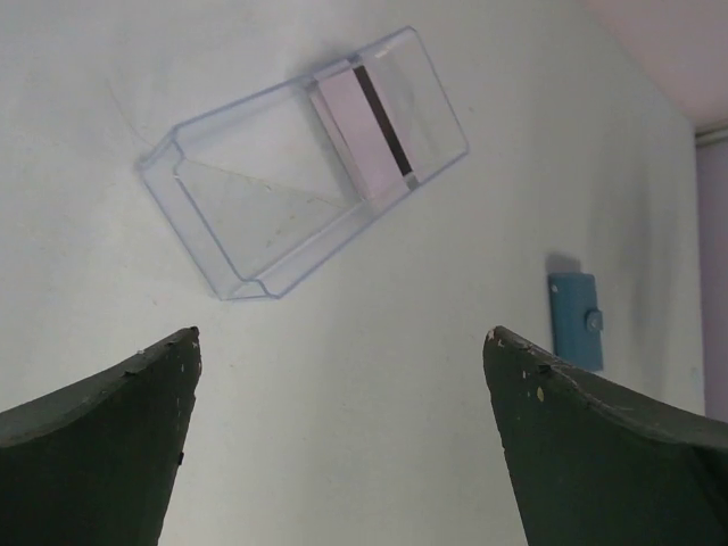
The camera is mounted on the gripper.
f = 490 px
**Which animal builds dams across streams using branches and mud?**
The beaver

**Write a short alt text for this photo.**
A clear plastic tray and a small blue object on a pale surface, seen between two dark gripper fingers.

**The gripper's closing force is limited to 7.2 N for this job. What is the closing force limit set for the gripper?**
The gripper's closing force is limited to 7.2 N.

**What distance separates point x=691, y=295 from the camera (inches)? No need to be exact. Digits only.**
30

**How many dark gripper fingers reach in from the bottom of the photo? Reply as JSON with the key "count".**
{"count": 2}

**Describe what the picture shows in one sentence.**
A gripper's view looks down on a pale surface holding a clear tray with a pale block and a dark strip inside, with a small blue item off to the right.

